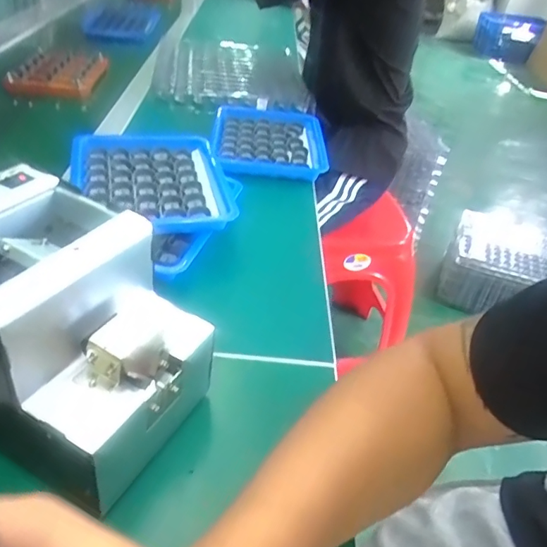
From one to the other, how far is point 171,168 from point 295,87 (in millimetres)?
513

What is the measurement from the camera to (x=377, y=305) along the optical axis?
1518mm

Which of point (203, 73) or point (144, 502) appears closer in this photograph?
point (144, 502)

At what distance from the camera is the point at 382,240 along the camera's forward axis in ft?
3.652

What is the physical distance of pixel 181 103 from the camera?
94.0 cm

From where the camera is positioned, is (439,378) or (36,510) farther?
(439,378)

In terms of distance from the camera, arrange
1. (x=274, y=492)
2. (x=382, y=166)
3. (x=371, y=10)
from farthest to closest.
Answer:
(x=382, y=166) → (x=371, y=10) → (x=274, y=492)

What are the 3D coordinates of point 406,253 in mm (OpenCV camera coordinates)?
(306, -46, 1152)

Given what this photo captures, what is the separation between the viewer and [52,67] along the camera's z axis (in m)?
0.985

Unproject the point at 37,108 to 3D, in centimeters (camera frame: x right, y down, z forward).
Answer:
(-46.0, -32.2, 97.3)

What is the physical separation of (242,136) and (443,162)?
1.106 metres

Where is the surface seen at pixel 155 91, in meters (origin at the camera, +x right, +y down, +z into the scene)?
(-0.217, -0.334, 0.918)

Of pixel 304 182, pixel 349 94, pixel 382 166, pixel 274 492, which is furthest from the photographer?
pixel 382 166

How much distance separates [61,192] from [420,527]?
418mm

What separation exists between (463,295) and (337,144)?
828 mm

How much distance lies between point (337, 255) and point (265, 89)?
1.246ft

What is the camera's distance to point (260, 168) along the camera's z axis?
0.714 m

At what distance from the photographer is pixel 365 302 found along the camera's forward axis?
153.0 cm

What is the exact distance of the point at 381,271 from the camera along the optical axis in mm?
1147

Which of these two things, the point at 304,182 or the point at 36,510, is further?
the point at 304,182

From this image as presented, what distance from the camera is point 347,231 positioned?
1073 mm

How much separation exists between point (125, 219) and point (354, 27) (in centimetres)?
80.0

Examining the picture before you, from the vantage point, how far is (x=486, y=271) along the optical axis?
1.618 metres
